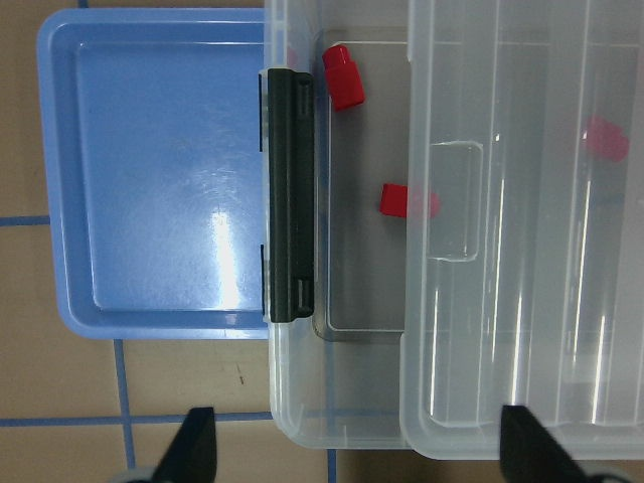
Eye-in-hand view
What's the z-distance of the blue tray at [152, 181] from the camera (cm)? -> 49.7 centimetres
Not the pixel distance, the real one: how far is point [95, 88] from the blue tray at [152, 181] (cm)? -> 11.1 centimetres
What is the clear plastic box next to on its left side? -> The clear plastic box is next to a blue tray.
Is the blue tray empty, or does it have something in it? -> The part of the blue tray that can be seen looks empty.
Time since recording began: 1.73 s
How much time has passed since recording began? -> 1.73 seconds have passed since recording began.
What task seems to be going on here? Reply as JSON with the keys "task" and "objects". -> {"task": "opening or closing a clear plastic box, or moving small red items in or out of it", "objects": ["clear plastic box", "lid", "small red items"]}
